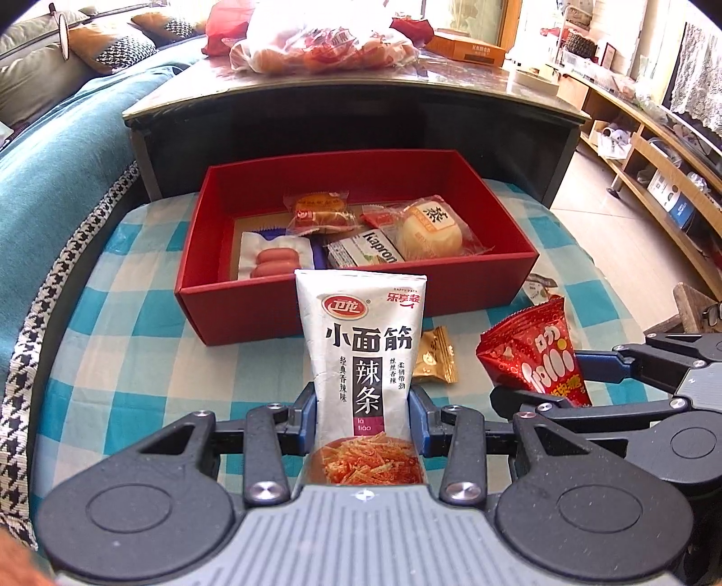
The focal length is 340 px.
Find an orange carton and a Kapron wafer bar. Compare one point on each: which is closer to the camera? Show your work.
Orange carton: at (469, 47), depth ≈ 47.2 cm
Kapron wafer bar: at (365, 254), depth ≈ 30.1 cm
Compare the depths: 30.1 < 47.2
Answer: Kapron wafer bar
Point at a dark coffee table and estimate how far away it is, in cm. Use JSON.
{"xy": [361, 117], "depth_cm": 34.3}
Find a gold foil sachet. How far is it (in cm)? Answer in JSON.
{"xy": [435, 355], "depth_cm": 25.7}
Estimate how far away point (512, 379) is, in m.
0.160
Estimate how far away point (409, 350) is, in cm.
15.0
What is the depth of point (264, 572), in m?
0.039
